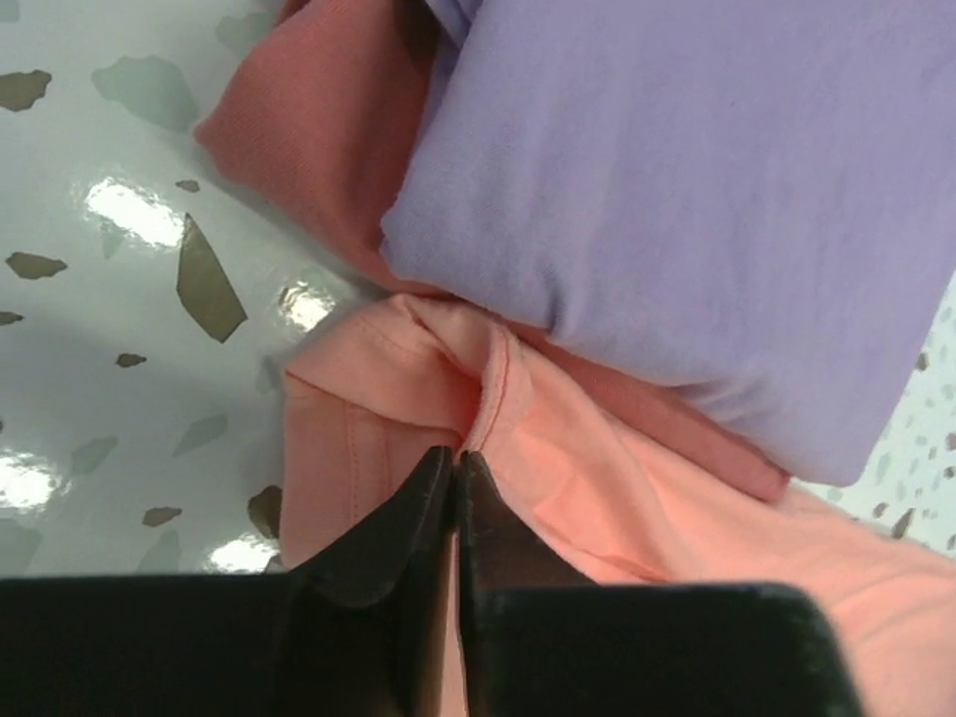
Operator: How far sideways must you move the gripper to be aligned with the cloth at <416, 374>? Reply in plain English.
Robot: My estimate is 1.2 cm to the left.
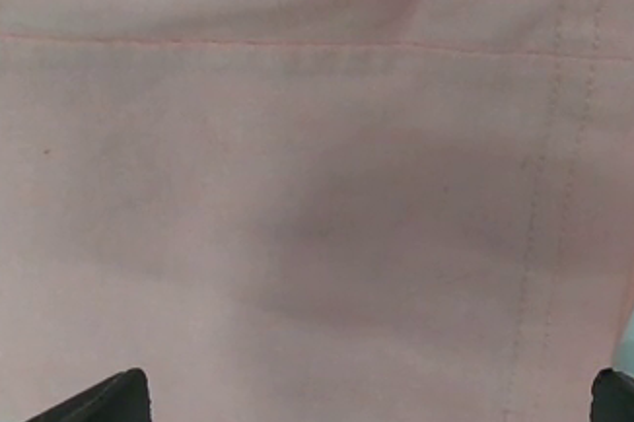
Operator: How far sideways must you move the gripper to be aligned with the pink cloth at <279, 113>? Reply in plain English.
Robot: My estimate is 1.9 cm to the left.
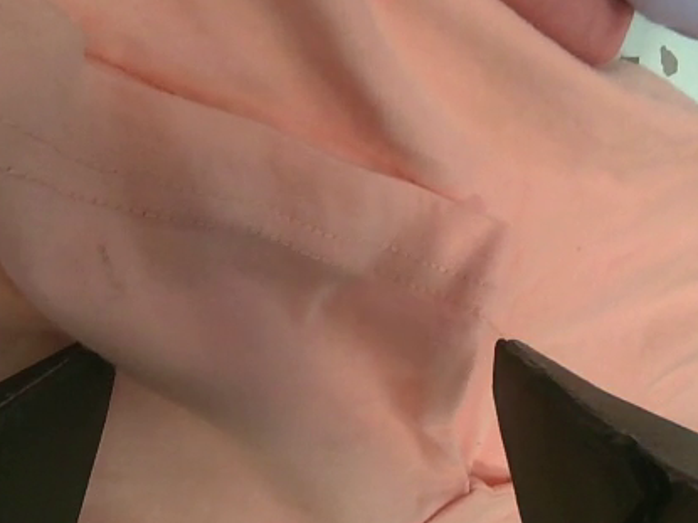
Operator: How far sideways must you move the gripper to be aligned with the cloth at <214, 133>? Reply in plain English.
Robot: My estimate is 1.6 cm to the left.
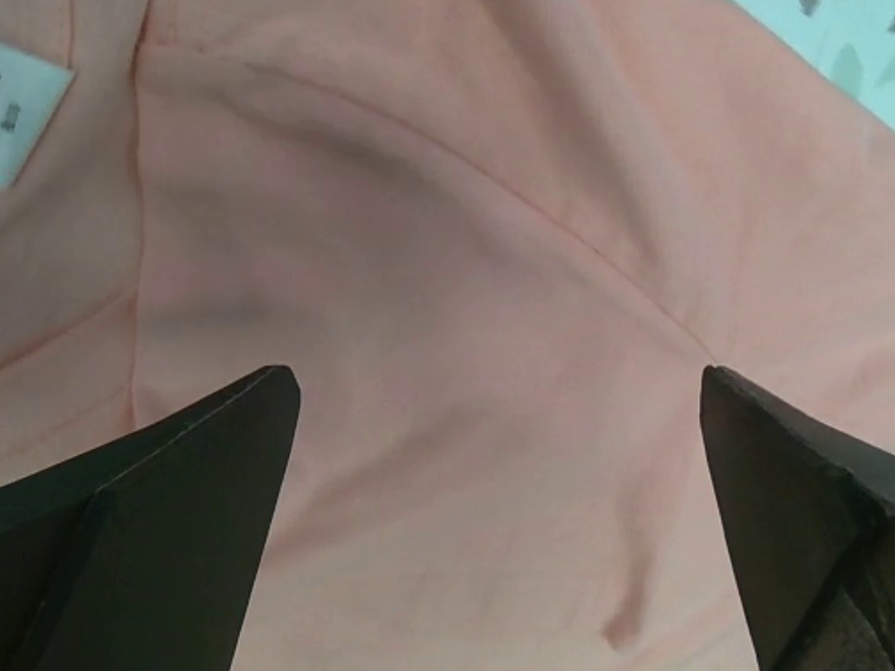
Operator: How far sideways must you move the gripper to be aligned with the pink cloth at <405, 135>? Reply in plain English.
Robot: My estimate is 2.3 cm to the left.
